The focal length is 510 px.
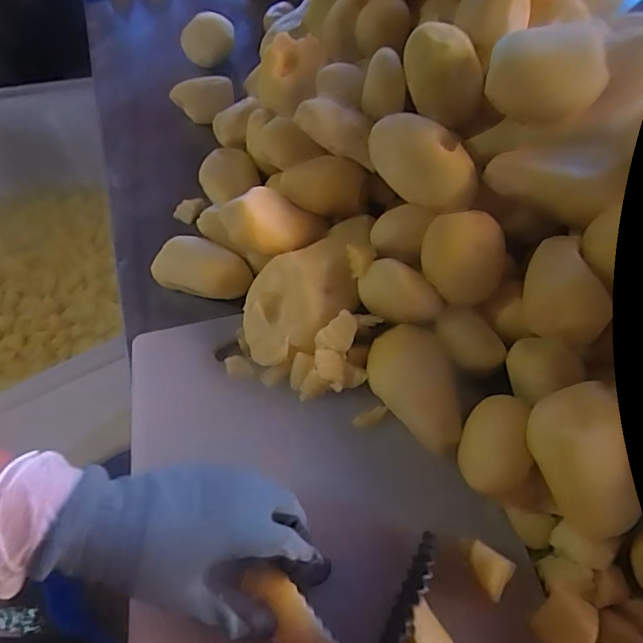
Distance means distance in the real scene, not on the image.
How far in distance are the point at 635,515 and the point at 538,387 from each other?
8.7 centimetres

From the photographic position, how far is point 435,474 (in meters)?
0.354

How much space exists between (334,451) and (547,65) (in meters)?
0.309

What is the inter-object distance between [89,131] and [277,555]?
102.1 centimetres

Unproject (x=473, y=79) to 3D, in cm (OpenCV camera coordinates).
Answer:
(12.1, -19.3, 41.0)

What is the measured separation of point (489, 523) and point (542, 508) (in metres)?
0.035

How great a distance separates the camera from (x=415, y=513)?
0.346m

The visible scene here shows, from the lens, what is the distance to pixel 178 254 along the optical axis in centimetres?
46.0

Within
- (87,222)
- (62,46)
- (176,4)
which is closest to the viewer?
(176,4)

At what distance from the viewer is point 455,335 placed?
372 mm

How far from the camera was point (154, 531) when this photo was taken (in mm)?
265

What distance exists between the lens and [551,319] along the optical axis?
12.68 inches

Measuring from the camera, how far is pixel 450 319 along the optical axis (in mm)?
375

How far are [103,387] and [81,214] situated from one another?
0.639 m

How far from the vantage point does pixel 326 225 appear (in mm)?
448

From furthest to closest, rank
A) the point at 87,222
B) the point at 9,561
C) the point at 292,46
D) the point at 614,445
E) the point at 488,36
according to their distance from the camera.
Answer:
the point at 87,222 > the point at 292,46 > the point at 488,36 > the point at 614,445 > the point at 9,561

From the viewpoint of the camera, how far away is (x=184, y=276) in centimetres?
45.5

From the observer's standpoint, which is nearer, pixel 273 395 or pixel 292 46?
pixel 273 395

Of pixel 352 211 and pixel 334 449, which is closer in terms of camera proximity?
pixel 334 449

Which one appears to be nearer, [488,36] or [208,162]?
[488,36]

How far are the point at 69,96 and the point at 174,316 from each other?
30.00 inches

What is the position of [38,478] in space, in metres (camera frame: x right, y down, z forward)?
(-0.149, 0.082, 0.270)

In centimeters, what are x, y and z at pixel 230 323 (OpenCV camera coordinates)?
(-7.8, 0.2, 44.3)
